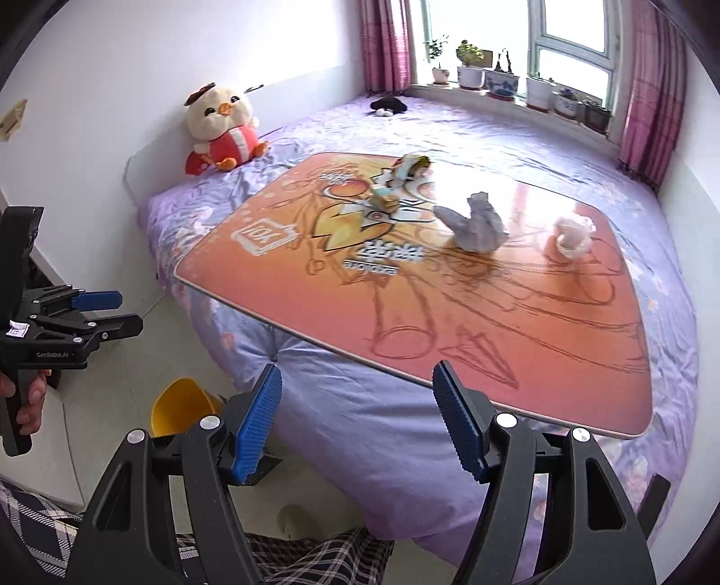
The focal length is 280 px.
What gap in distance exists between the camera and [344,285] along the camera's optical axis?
257 mm

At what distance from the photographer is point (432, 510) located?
0.290 metres

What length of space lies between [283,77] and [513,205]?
1.579 metres

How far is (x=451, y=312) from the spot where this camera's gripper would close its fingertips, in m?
0.123

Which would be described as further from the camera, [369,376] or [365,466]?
[369,376]

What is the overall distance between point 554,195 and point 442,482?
1.553ft

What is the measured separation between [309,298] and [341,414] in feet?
0.790

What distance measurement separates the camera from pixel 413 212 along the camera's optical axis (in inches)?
12.87

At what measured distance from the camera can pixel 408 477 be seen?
0.327 m

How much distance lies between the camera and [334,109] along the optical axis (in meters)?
1.532

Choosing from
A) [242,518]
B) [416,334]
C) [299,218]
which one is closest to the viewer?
[416,334]

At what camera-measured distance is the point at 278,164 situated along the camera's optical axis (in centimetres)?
105.1

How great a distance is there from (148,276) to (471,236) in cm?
161.6

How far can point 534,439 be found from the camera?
64 millimetres

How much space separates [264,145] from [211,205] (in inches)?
16.71

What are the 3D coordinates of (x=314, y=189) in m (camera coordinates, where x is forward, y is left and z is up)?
(0.395, 0.069, 0.164)

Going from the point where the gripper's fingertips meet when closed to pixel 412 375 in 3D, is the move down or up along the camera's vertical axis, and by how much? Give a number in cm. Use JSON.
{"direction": "down", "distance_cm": 2.0}

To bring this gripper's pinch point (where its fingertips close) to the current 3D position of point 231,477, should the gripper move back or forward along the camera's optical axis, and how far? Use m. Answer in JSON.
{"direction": "back", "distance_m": 0.068}

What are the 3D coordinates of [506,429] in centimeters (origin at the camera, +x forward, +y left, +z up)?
(7.0, -4.6, -4.1)

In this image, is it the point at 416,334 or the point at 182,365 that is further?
the point at 182,365

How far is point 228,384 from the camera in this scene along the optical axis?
38.48 inches

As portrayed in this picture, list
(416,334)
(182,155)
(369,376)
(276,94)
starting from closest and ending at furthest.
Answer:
1. (416,334)
2. (369,376)
3. (182,155)
4. (276,94)

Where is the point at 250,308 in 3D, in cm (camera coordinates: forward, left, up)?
(25.0, 10.4, -1.1)

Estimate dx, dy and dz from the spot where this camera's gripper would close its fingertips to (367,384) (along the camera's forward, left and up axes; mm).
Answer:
(310, -11, -107)

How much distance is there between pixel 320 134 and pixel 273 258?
1.268 meters

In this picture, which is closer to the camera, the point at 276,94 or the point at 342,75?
the point at 276,94

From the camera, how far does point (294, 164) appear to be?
40.85 inches
